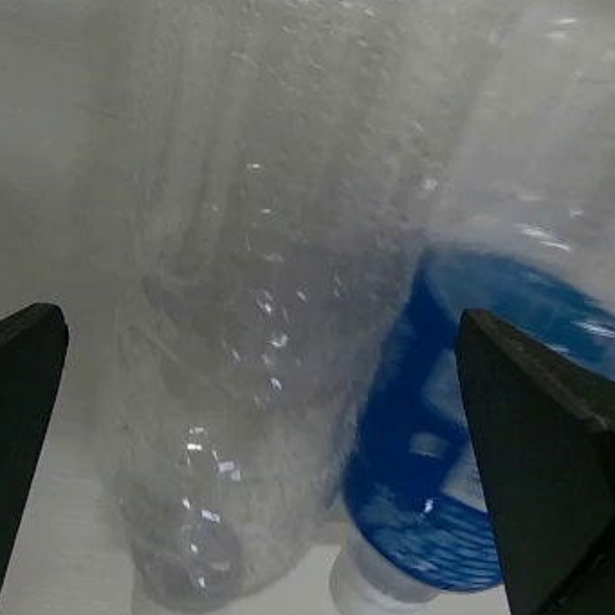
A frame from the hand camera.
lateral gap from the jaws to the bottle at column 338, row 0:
right: 1.7 cm
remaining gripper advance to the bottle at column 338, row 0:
6.0 cm
